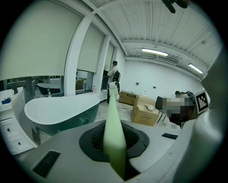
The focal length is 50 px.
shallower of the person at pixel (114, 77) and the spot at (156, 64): the person at pixel (114, 77)
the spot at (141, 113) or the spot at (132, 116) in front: the spot at (141, 113)
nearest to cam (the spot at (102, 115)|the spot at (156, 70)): the spot at (102, 115)
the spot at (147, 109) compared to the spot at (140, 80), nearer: the spot at (147, 109)
